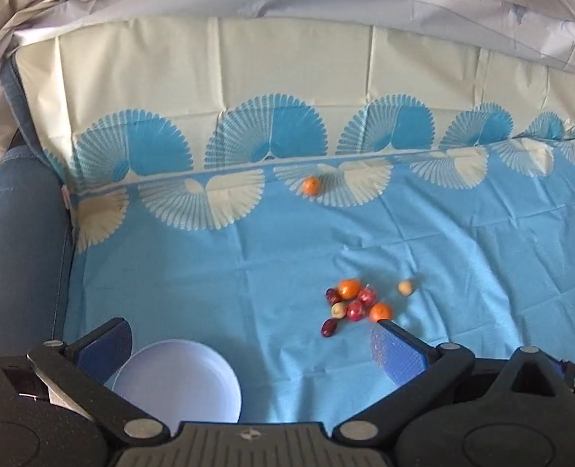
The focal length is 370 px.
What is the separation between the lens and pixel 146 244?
68.6 cm

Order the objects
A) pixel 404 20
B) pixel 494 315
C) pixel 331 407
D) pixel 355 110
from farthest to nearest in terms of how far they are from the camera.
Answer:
pixel 355 110, pixel 404 20, pixel 494 315, pixel 331 407

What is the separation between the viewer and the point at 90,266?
0.641 meters

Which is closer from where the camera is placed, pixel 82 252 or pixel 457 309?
pixel 457 309

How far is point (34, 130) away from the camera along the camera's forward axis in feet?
2.005

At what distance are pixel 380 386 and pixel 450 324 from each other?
177 mm

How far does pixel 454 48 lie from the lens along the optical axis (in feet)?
2.413

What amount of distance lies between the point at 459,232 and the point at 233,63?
57.6cm

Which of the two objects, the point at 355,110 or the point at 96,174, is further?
the point at 355,110

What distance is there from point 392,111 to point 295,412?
67.2 centimetres

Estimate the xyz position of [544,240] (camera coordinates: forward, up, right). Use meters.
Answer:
(0.717, -0.016, 0.614)

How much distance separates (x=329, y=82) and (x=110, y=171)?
1.644ft

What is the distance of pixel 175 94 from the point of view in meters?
0.659

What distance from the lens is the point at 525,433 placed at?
5.2cm

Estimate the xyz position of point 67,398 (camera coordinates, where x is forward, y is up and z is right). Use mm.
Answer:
(65, -37, -48)

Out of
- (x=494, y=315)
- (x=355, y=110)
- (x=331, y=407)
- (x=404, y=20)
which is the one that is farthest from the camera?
(x=355, y=110)

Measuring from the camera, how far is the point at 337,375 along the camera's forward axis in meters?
0.537

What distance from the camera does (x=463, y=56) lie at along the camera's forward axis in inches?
29.69

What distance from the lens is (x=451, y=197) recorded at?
2.589ft

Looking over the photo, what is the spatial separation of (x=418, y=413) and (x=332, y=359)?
0.514 meters

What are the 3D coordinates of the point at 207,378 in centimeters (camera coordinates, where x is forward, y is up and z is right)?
(52.0, -22.2, -11.9)

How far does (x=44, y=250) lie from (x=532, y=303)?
3.093 ft

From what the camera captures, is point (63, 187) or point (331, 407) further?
point (63, 187)
